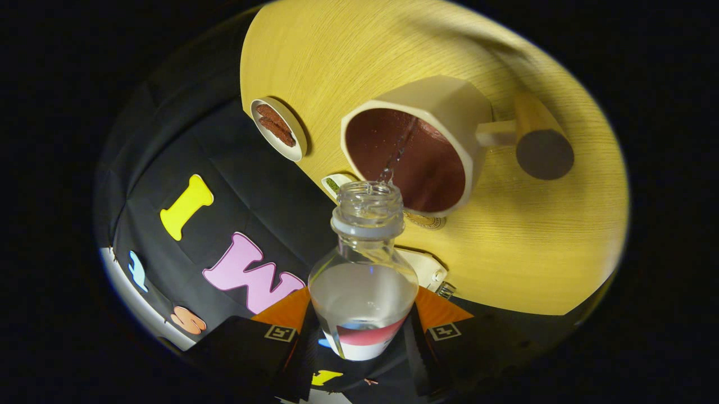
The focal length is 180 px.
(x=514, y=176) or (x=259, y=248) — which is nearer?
(x=514, y=176)

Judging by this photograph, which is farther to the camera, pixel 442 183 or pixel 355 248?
pixel 442 183

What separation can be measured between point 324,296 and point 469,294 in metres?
0.674

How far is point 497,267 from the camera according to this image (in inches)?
10.98

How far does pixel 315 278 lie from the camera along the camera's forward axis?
93 mm

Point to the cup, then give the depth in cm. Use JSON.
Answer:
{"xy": [444, 112], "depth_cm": 6.0}

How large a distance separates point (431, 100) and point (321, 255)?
2.232 feet

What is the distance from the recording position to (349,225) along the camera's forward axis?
7.9cm

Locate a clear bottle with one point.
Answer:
(364, 280)

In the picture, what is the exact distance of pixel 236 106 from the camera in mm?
567

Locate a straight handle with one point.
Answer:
(542, 137)

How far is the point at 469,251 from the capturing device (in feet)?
1.013

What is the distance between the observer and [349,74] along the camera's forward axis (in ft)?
0.529

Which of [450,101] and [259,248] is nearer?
[450,101]

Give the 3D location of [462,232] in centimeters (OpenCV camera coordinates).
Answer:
(16.7, 4.4, 27.9)

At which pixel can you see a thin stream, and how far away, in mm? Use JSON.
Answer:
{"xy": [396, 154], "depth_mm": 140}

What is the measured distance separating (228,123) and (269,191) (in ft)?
1.459

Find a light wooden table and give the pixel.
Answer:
(533,242)

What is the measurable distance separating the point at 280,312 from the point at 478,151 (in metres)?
0.145

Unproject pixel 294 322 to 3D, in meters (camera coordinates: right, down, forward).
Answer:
(-0.038, 0.071, 0.077)

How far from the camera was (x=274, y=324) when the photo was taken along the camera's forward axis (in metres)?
0.071

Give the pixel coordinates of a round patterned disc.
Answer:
(425,220)

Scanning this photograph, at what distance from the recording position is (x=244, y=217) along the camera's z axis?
1.881 feet
